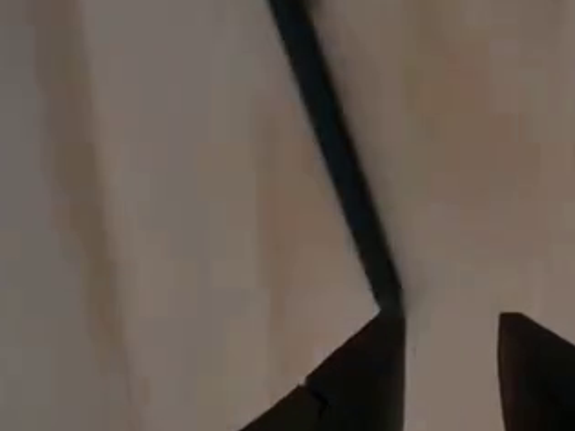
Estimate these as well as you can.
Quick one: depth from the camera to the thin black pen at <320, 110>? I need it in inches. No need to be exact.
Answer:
7 in
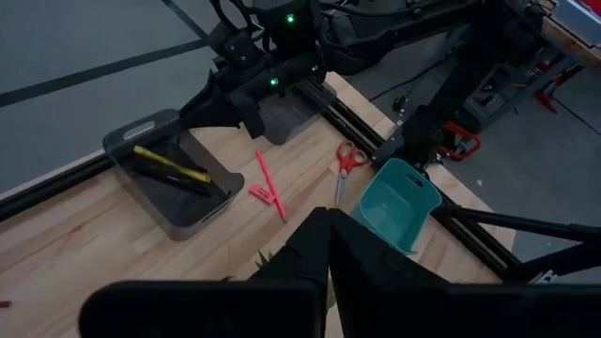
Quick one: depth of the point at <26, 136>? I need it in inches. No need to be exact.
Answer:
51 in
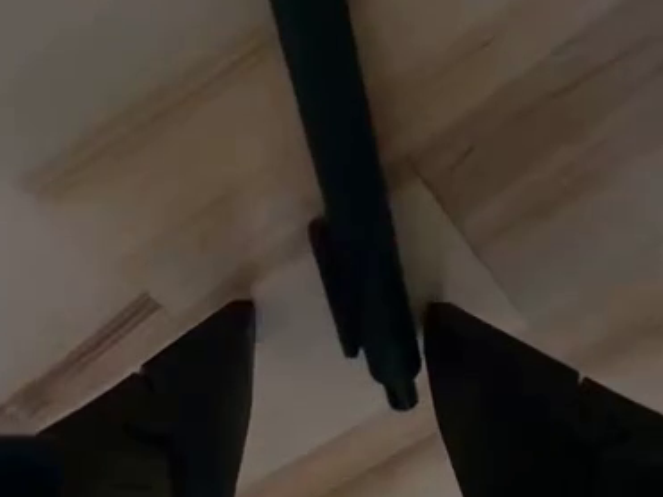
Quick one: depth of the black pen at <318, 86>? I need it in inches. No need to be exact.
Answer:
3 in
